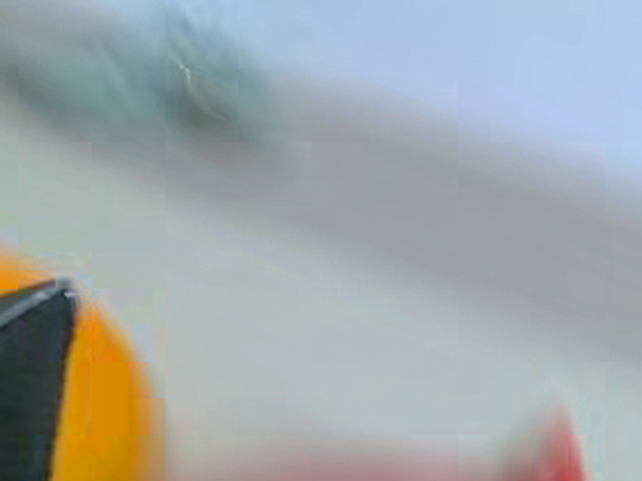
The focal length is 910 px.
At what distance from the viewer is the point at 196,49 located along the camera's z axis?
0.58 m

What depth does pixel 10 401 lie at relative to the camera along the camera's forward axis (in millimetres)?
81

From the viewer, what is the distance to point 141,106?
20.80 inches

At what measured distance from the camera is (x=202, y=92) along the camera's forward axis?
551 mm

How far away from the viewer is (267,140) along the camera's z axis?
1.711ft

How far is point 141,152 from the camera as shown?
48.5 centimetres

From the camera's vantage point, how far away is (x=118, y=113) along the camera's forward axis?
51.5 cm

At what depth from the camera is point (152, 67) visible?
22.38 inches
